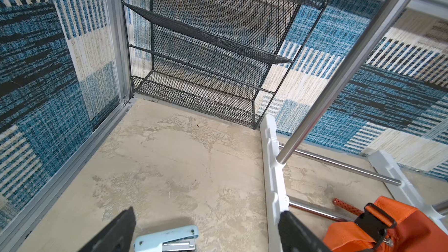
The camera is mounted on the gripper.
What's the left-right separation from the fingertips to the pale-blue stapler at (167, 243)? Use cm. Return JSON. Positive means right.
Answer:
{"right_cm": -6.3}
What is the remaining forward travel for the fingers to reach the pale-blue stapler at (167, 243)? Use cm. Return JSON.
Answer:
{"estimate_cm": 9.1}
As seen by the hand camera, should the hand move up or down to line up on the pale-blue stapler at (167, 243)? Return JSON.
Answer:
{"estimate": "down"}
